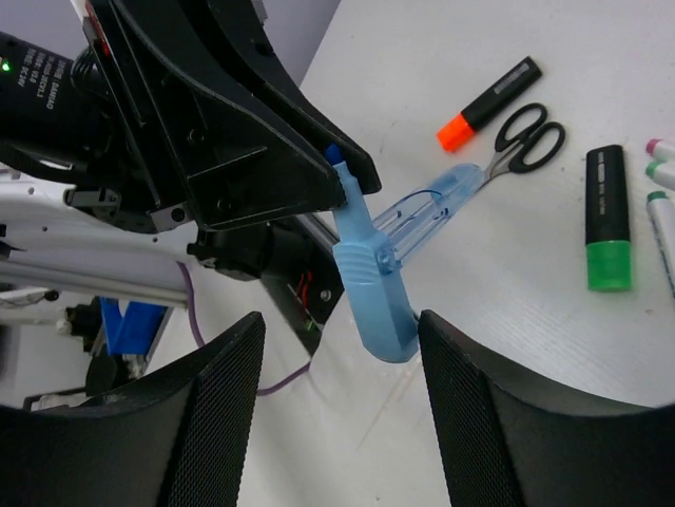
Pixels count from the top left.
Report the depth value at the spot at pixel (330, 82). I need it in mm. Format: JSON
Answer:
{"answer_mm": 608}
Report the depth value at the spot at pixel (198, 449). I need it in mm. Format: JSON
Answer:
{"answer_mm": 80}
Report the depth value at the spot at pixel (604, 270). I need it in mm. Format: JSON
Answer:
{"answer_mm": 276}
